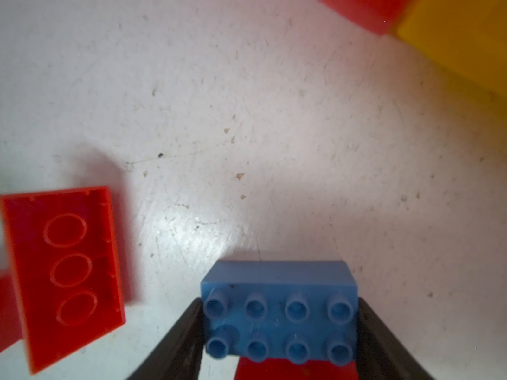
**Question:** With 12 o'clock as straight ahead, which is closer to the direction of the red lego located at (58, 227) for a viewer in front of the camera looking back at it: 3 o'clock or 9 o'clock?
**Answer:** 3 o'clock

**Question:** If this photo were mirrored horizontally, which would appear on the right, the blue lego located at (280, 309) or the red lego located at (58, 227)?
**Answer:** the red lego

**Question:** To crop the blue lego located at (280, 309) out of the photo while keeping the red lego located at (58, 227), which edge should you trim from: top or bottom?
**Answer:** bottom

